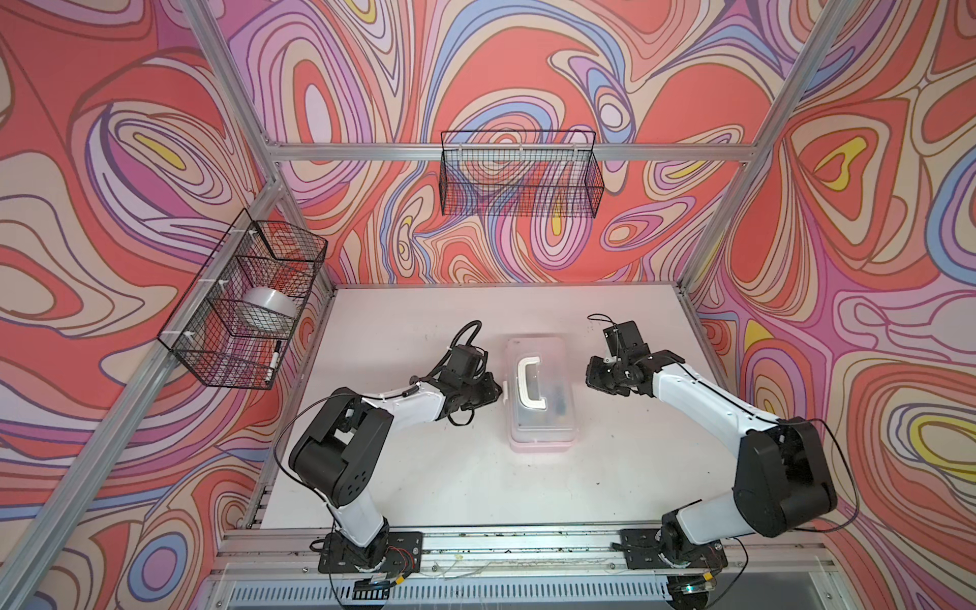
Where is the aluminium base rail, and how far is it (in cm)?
(477, 565), 73.5 cm
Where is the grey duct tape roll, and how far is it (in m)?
(275, 300), 0.751 m
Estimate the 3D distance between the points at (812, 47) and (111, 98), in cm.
125.8
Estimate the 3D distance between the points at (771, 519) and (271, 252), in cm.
105.6
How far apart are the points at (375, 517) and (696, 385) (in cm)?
56.4
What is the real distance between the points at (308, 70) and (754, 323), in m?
1.206
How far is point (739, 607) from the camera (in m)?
0.694
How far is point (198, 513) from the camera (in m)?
0.703
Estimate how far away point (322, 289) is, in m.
1.236
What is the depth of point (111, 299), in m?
0.551
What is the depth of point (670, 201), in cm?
106.6
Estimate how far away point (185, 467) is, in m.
0.683
